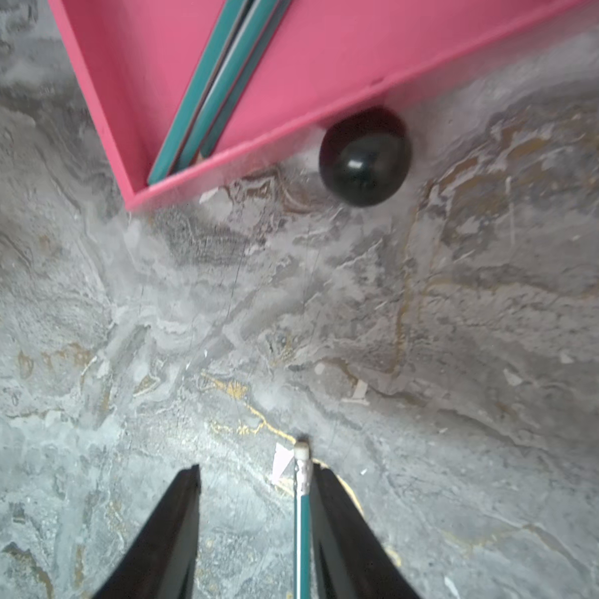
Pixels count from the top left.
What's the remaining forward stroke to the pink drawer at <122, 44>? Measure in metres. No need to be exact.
0.10

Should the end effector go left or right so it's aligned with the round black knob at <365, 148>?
right

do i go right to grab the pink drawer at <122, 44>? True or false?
False.

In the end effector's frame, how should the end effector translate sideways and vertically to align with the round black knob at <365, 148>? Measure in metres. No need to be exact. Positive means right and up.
[0.03, 0.08]

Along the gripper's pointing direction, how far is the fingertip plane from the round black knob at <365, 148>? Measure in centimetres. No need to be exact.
5

